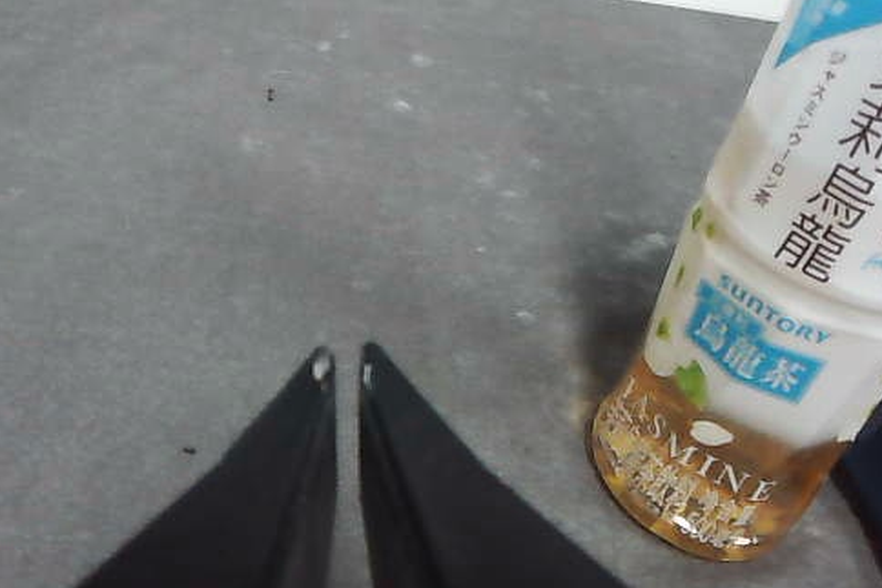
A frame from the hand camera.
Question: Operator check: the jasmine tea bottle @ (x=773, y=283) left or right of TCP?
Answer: right

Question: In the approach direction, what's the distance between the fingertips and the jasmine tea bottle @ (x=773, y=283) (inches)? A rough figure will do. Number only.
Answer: 3

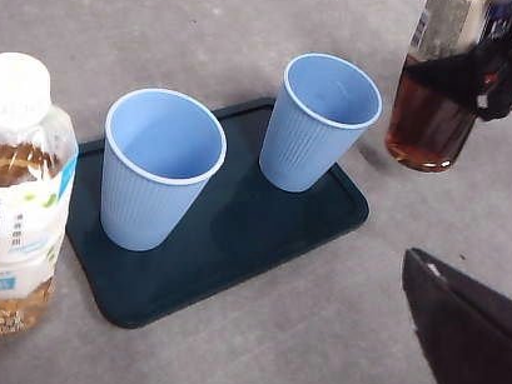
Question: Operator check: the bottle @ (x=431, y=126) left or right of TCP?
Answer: right

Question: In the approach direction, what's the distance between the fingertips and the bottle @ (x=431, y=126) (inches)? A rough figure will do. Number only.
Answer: 15

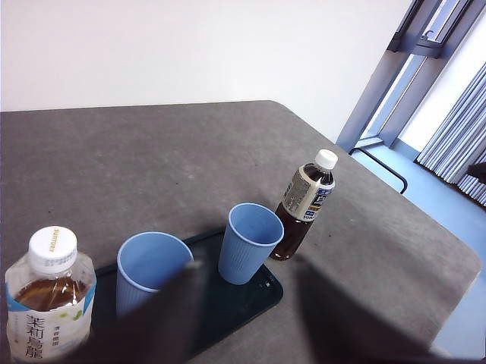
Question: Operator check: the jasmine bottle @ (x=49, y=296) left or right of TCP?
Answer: left

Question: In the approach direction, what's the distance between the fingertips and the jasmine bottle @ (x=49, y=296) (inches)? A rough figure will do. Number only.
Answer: 4

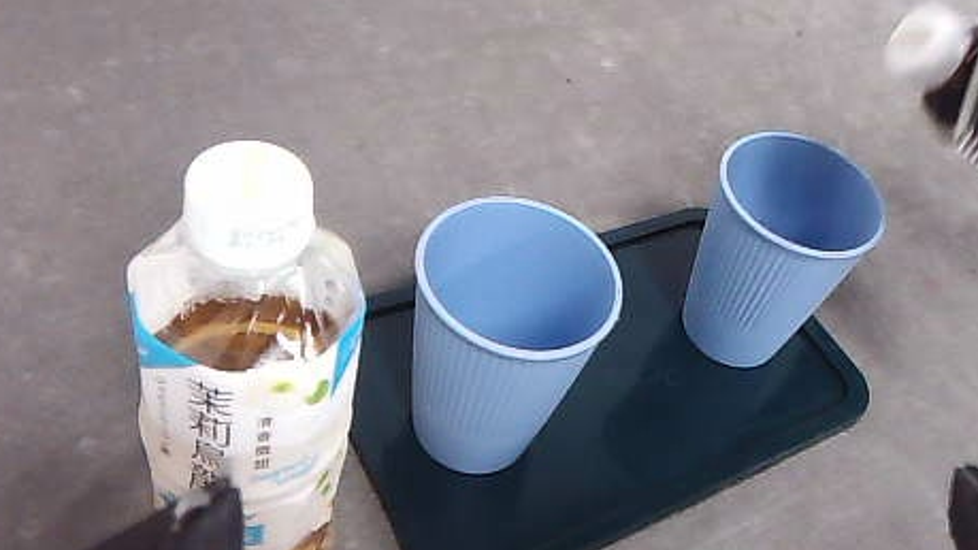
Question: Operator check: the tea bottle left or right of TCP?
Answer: left

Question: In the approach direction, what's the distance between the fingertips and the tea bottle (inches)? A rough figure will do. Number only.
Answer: 5

